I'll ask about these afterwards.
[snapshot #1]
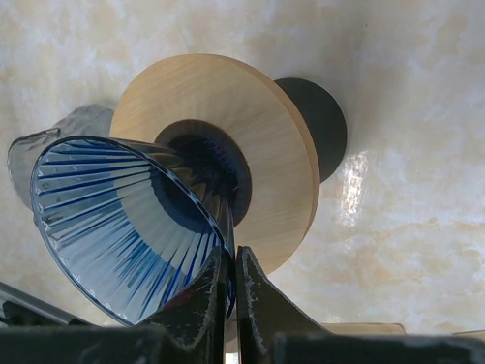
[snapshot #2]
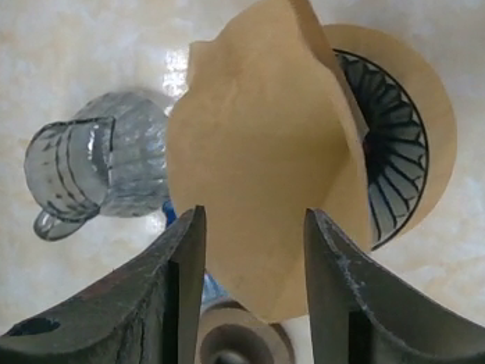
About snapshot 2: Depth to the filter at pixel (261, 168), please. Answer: Maybe 22.7 centimeters.
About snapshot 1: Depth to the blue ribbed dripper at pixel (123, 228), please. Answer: It's roughly 18.3 centimeters from the lens.
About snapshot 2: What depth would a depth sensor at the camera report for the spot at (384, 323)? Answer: It's roughly 7.5 centimeters from the lens.
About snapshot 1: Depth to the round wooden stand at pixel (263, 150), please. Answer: 17.1 centimeters.
